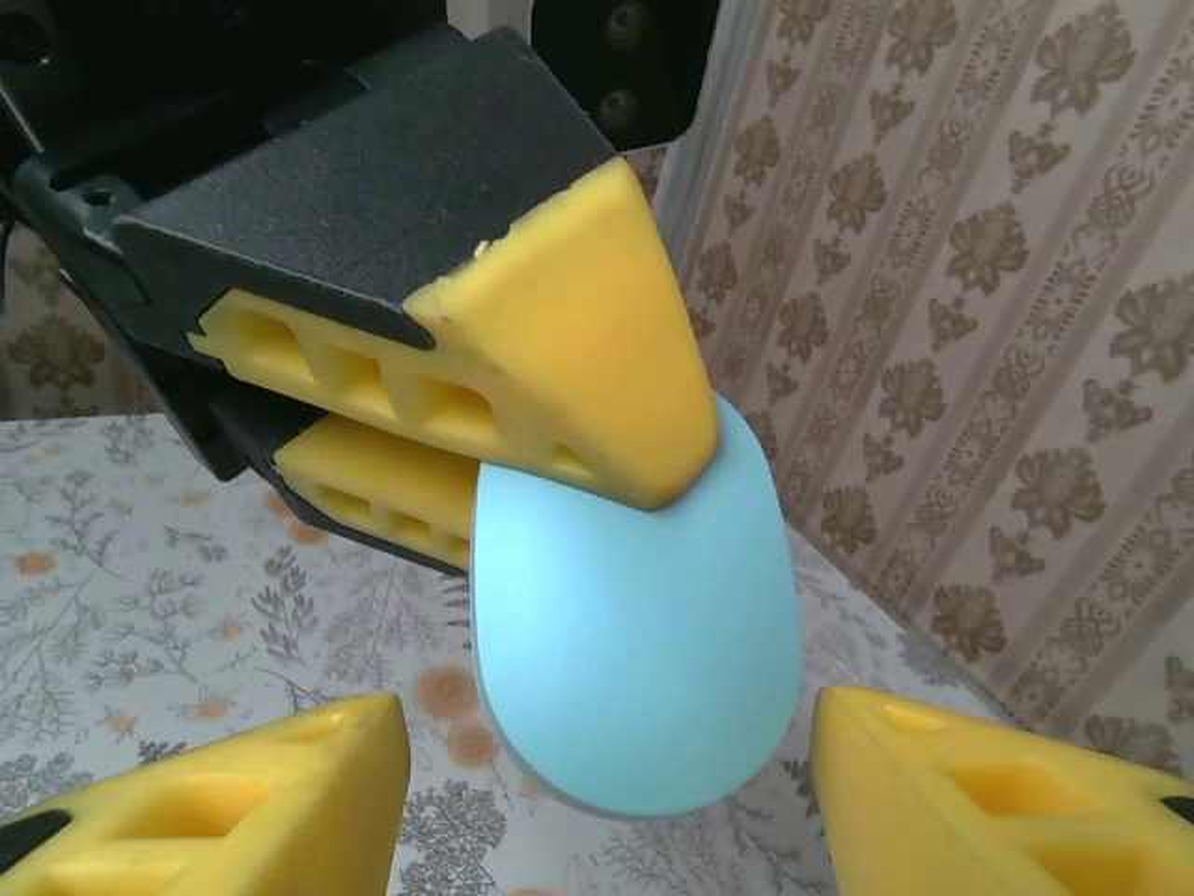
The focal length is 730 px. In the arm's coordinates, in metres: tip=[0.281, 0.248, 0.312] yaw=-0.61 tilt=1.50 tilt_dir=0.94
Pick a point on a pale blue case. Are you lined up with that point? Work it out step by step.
Pale blue case: pixel (637, 633)
Where the gripper would land if lowered vertically: (611, 725)
Gap right in the image ~ -0.001 m
Gap up in the image ~ -0.002 m
Image right, in the arm's axes = (cos(yaw), sin(yaw)) = (cos(-0.61), sin(-0.61)) = (0.820, -0.573)
Image up, in the arm's axes = (-sin(yaw), cos(yaw)) = (0.573, 0.820)
Move = gap right * image right + gap up * image up = -0.001 * (0.820, -0.573) + (-0.002) * (0.573, 0.820) = (-0.002, -0.001) m
Goal = tip + move = (0.281, 0.248) + (-0.002, -0.001) = (0.279, 0.247) m
Length of the move = sqrt((-0.002)**2 + (-0.001)**2) = 0.002 m
Lined up (within 0.02 m)? 0.002 < 0.02, so yes
